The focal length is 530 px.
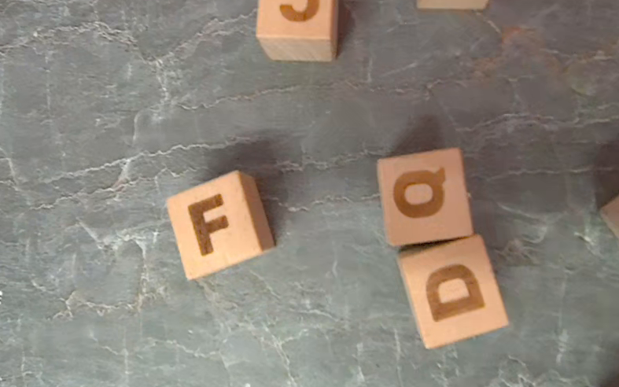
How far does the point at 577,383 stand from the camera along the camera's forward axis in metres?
0.210

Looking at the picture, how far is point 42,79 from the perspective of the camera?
0.240 meters

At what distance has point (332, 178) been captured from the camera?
0.733ft

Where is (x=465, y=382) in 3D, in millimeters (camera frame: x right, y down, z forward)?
(61, 67, 214)

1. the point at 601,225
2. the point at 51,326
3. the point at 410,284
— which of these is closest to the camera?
the point at 410,284

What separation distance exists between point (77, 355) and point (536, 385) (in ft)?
0.612

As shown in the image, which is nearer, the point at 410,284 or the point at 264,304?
the point at 410,284

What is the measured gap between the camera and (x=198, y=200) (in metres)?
0.198

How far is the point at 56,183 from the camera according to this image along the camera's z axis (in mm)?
237

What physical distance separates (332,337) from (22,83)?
175 mm

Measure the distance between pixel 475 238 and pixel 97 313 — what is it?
158 millimetres

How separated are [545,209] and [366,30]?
101mm

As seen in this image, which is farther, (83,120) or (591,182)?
(83,120)

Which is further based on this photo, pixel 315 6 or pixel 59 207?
pixel 59 207

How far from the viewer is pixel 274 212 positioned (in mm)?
225

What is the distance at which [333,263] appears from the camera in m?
0.222

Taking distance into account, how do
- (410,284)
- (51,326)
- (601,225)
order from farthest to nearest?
(51,326) > (601,225) > (410,284)

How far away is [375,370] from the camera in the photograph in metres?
0.218

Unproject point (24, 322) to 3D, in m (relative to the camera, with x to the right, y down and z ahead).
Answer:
(-0.123, 0.051, 0.235)

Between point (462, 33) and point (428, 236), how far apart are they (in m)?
0.086

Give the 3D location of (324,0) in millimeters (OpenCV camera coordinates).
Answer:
(6, -70, 197)

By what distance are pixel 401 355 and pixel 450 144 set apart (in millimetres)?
81

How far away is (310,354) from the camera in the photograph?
22.1cm
